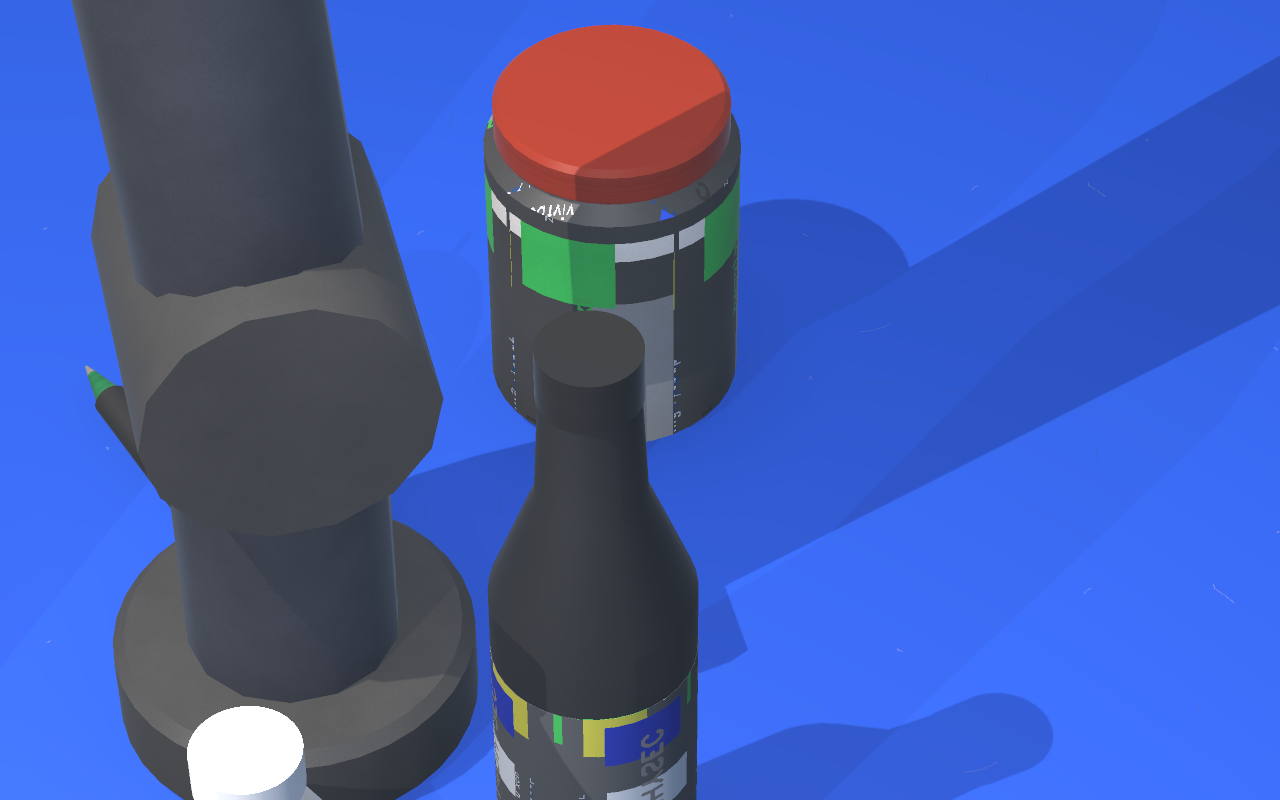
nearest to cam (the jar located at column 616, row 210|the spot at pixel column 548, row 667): the spot at pixel column 548, row 667
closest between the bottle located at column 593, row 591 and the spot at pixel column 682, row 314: the bottle located at column 593, row 591
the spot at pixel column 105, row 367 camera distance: 1.34m
